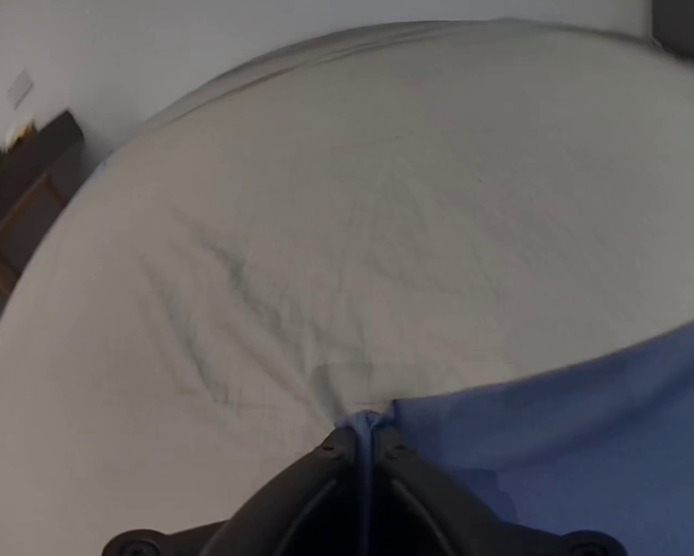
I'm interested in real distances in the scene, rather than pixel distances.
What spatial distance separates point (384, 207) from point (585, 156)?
16.8 cm

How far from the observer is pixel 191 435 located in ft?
0.427

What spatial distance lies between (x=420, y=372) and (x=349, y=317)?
0.044 metres

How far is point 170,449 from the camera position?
0.419 ft

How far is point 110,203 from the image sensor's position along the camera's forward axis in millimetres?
397

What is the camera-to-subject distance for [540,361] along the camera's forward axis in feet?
0.356

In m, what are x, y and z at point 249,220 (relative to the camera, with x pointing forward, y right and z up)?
(0.226, -0.074, 0.044)

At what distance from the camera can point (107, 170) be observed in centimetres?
58.6

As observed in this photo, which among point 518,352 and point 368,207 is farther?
point 368,207

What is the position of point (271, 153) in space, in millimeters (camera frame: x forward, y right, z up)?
(294, -77, 126)

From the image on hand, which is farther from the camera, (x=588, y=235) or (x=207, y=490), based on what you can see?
(x=588, y=235)

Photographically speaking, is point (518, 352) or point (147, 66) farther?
point (147, 66)

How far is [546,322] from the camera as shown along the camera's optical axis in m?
0.118

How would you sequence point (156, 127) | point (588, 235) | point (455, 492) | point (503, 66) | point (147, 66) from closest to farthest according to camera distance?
1. point (455, 492)
2. point (588, 235)
3. point (503, 66)
4. point (156, 127)
5. point (147, 66)

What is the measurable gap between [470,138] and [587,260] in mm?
143

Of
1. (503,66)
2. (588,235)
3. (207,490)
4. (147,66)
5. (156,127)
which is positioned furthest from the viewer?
(147,66)

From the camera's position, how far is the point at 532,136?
0.692 ft

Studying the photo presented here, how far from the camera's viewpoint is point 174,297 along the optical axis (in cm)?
19.7

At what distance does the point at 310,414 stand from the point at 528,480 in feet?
0.308

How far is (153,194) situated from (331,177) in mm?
257

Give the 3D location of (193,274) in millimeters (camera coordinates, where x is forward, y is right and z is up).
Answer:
(206, -110, 4)

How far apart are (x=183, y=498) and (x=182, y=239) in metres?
0.198

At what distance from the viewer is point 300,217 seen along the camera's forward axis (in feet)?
0.686
